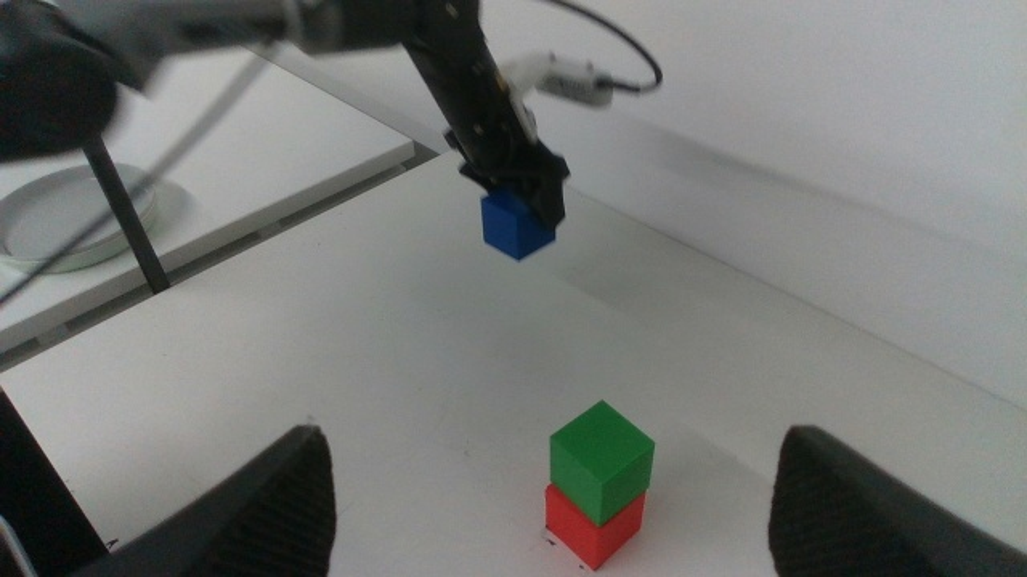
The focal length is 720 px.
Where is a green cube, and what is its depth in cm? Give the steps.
Location: (600, 449)
Edges: (566, 496), (633, 427)
Span in the image = √((633 - 566)² + (496 - 427)²) = 96 px
True span ≈ 6.6 cm
Depth = focal length · true span / span in the image = 720 · 6.6 / 96 = 49.5 cm
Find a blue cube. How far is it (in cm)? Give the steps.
Location: (515, 231)
Edges: (481, 200), (535, 250)
Span in the image = √((535 - 481)² + (250 - 200)²) = 74 px
True span ≈ 6.6 cm
Depth = focal length · true span / span in the image = 720 · 6.6 / 74 = 64.2 cm
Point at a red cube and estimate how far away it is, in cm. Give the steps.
Location: (594, 542)
Edges: (546, 524), (636, 532)
Span in the image = √((636 - 546)² + (532 - 524)²) = 90 px
True span ≈ 6.5 cm
Depth = focal length · true span / span in the image = 720 · 6.5 / 90 = 52.0 cm
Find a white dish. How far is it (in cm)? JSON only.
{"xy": [58, 202], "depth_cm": 86.6}
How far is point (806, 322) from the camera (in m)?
0.725
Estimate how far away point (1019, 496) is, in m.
0.570
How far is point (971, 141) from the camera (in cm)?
55.3
